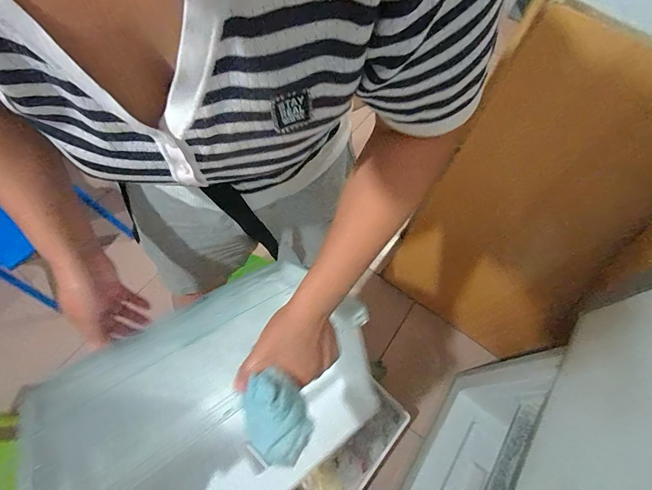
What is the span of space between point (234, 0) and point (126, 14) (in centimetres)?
5.9

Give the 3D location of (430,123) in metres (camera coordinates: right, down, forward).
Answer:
(0.087, -0.100, 0.291)

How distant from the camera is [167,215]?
1.770ft

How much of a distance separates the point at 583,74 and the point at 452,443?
945mm

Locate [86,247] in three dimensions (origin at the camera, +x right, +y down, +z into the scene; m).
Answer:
(-0.286, 0.002, 0.418)

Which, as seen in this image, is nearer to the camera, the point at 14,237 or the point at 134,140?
the point at 134,140

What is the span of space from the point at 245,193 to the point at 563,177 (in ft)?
1.854

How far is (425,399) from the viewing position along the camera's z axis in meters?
1.129

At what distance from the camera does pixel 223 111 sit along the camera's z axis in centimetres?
24.7

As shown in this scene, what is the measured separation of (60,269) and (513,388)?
93.0cm

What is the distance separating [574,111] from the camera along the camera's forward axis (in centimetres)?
52.3

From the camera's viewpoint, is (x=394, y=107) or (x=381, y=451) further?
(x=381, y=451)

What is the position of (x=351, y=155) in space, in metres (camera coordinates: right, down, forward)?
(0.042, -0.145, 0.571)

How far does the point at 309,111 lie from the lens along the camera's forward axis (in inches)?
10.05

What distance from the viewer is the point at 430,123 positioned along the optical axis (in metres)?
0.291

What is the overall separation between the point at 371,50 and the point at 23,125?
0.388 m

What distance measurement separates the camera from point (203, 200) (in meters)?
0.472

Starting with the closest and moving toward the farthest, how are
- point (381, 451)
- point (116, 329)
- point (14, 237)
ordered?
point (116, 329)
point (381, 451)
point (14, 237)

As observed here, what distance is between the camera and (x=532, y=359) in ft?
2.382

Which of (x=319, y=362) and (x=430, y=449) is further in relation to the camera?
(x=430, y=449)

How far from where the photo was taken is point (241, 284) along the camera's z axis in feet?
1.886

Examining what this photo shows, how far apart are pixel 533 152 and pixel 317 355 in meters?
0.539

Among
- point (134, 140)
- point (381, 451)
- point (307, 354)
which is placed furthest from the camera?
point (381, 451)
